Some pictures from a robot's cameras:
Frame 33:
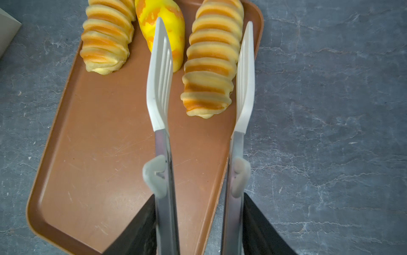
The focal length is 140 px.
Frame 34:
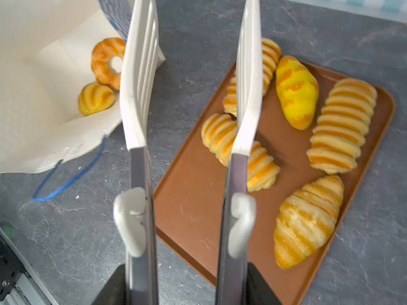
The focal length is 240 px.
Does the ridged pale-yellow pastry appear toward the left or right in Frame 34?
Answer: right
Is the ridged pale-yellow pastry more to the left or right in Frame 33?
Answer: left
